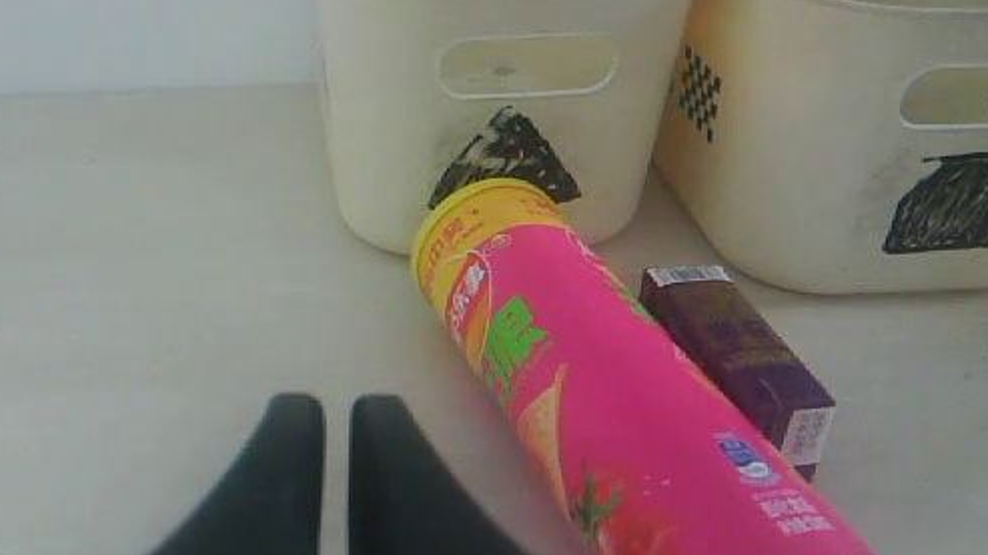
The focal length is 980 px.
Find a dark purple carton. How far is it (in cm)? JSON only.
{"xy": [700, 305], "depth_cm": 35.8}
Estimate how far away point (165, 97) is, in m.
0.664
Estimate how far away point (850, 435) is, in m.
0.393
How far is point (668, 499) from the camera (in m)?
0.286
